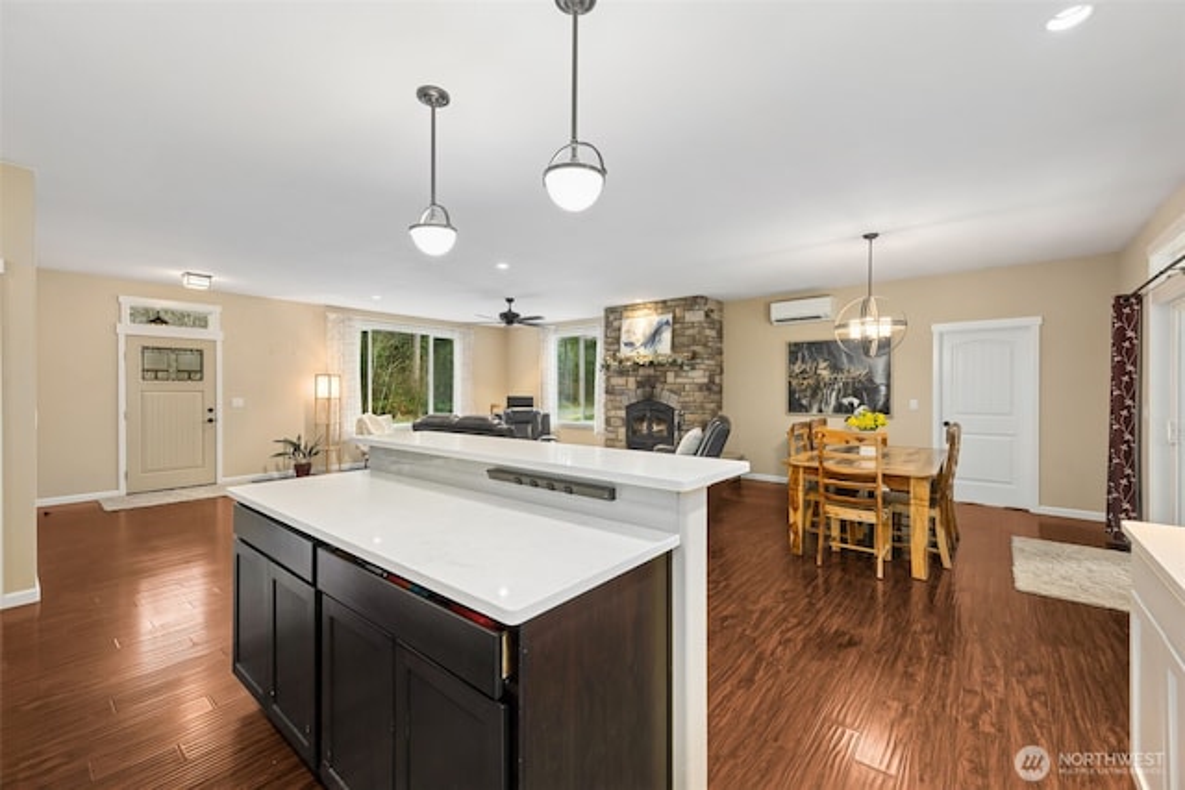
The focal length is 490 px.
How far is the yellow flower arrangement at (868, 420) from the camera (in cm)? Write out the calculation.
Edge pixels: (850, 414), (885, 428)
Physical span ~ 30.1 cm
Span in pixels = sqrt((885 - 850)**2 + (428 - 414)**2) = 38 px
Distance = focal length * physical span / span in pixels = 490 * 30.1 / 38 = 388.1 cm
